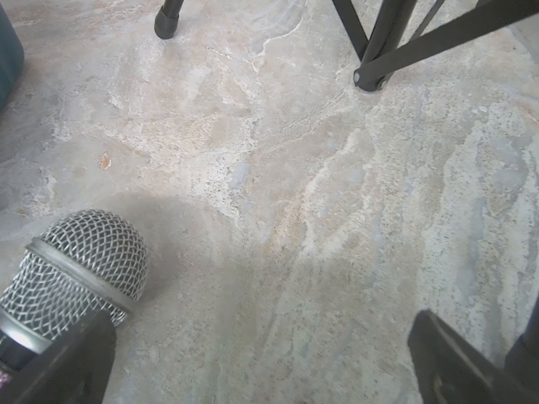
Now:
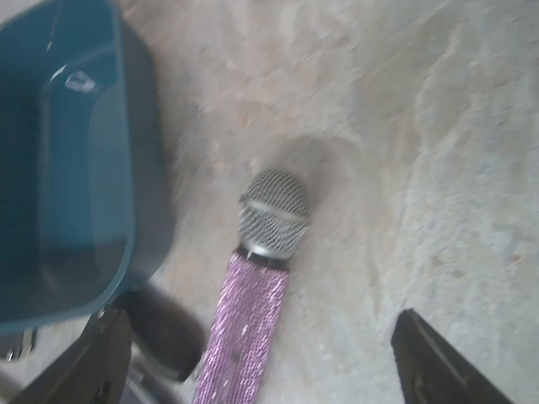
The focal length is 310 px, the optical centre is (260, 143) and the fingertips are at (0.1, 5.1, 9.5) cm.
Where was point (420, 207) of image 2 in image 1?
[293, 320]
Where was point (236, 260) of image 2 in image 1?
out of view
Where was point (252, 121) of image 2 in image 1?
[113, 164]
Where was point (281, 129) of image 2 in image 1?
[146, 182]
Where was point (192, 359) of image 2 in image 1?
out of view
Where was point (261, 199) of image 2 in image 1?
[65, 248]
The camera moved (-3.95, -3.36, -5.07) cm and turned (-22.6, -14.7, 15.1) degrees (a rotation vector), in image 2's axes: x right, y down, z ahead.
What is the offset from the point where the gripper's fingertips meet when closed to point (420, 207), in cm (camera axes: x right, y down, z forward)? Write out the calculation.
In image 1: (293, 320)
Lens distortion: small, but non-square pixels can throw off triangulation
Depth ≈ 21.0 cm
Right of the camera ≈ 10.9 cm
Down from the camera ≈ 4.1 cm
Offset = (right, down, depth) − fingertips = (10.9, 4.1, 21.0) − (0.1, 5.1, 9.5) = (10.8, -1.0, 11.5) cm
Would closing now pinch that exact spot? no
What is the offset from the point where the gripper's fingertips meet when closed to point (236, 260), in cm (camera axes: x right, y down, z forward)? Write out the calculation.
In image 1: out of view, so can't triangulate
Depth ≈ 20.2 cm
Right of the camera ≈ -1.5 cm
Down from the camera ≈ 7.1 cm
Offset = (right, down, depth) − fingertips = (-1.5, 7.1, 20.2) − (0.1, 5.1, 9.5) = (-1.6, 2.0, 10.7) cm
Would closing now pinch that exact spot? no
